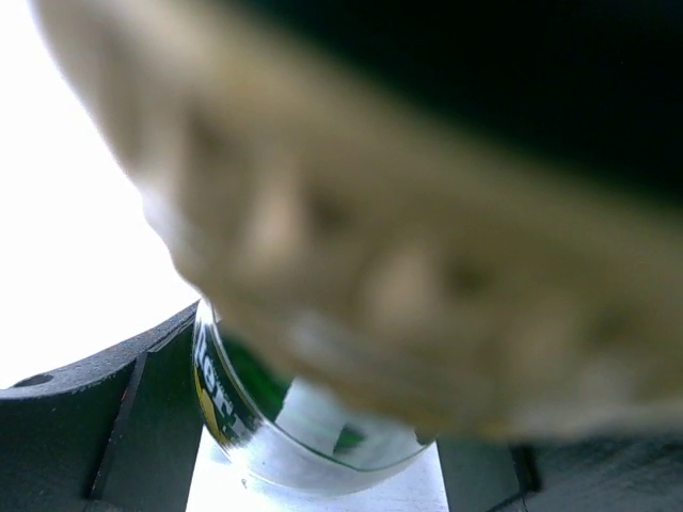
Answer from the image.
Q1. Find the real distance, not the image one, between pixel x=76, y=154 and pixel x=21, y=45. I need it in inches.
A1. 2.5 inches

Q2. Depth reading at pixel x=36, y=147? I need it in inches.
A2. 7.4 inches

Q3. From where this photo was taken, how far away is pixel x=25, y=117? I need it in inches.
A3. 7.5 inches

